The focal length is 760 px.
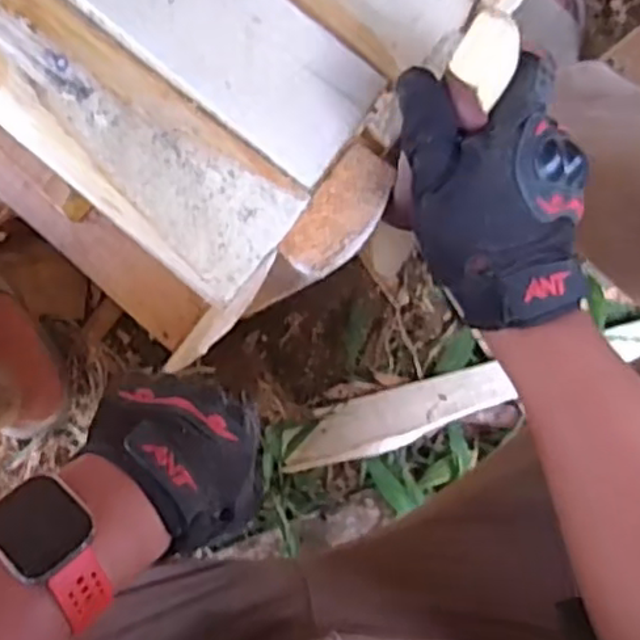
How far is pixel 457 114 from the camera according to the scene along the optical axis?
1.408 ft

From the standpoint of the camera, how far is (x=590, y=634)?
44.2 centimetres

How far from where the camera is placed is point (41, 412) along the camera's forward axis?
0.706m

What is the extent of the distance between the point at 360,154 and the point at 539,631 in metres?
0.274

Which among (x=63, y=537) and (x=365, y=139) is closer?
(x=63, y=537)

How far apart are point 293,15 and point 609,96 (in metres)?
0.399

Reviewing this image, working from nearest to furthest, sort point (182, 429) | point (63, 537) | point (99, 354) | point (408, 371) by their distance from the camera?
point (63, 537) → point (182, 429) → point (99, 354) → point (408, 371)

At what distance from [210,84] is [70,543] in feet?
0.905

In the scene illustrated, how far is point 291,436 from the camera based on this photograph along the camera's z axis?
2.538ft

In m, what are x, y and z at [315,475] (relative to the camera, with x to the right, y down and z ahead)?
(-0.011, 0.154, 0.811)

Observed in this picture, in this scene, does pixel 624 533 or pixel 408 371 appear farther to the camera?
pixel 408 371

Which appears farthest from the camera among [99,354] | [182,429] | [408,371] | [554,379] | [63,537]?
[408,371]

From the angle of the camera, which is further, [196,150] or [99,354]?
[99,354]

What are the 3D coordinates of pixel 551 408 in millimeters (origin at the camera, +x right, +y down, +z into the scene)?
(118, 44, 446)

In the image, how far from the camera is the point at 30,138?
427 millimetres

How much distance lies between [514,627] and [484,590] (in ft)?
0.078

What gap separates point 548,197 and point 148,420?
9.56 inches

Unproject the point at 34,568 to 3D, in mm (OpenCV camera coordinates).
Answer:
(-121, 104, 318)

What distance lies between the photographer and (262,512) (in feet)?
2.582

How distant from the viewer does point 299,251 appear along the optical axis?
0.457m

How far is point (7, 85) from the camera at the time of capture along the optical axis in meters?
0.423

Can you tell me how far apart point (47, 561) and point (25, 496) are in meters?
0.037

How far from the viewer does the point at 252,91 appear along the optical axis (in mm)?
460
